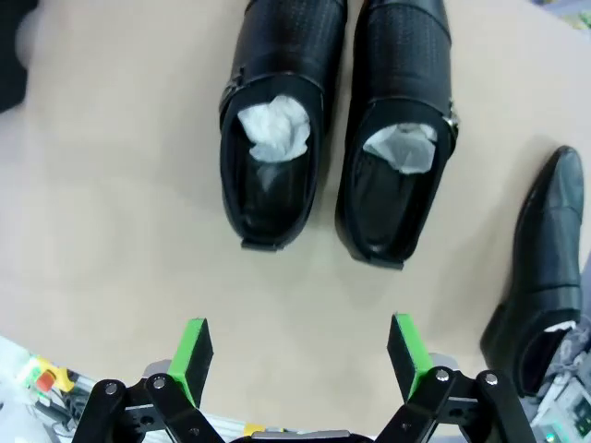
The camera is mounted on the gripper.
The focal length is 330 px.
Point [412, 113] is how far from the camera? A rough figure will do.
Around 20 centimeters.
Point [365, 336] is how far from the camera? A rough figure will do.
Around 36 centimeters.
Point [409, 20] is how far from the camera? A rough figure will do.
Around 21 centimeters.
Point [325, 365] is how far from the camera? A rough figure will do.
Around 38 centimeters.
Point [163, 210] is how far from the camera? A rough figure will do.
Around 32 centimeters.
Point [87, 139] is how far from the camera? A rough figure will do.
Around 30 centimeters.
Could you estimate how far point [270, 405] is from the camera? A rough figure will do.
Around 41 centimeters.
